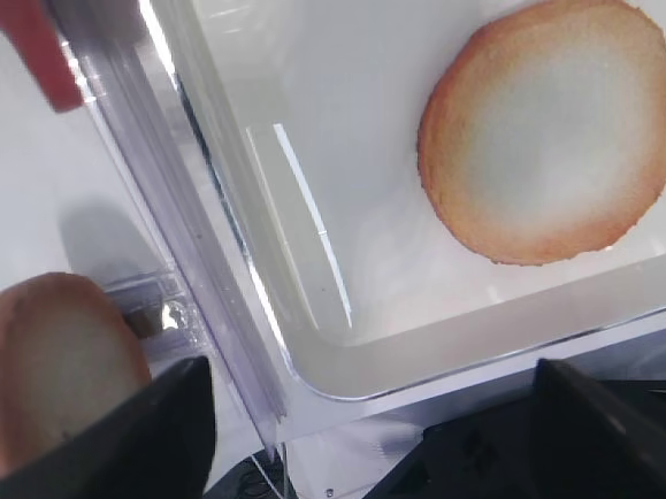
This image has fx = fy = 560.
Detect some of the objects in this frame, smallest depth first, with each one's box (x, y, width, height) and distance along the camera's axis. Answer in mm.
red plastic object: [0, 0, 83, 112]; 106 mm
round bread slice: [0, 274, 151, 202]; 165 mm
clear plastic container: [0, 0, 284, 447]; 196 mm

